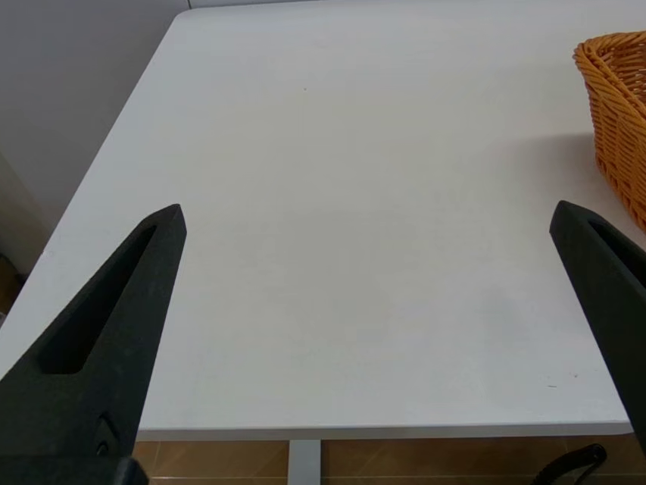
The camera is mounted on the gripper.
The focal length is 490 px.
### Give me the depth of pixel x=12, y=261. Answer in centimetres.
The camera is 107cm from pixel x=12, y=261.

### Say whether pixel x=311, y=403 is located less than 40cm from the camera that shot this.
Yes

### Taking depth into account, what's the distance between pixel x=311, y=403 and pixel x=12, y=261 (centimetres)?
Best guess: 104cm.

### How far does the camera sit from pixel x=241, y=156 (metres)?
Around 0.44m.

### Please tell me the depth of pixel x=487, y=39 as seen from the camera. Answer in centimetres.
Maybe 56cm.

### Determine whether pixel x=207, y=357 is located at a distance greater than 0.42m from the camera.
No

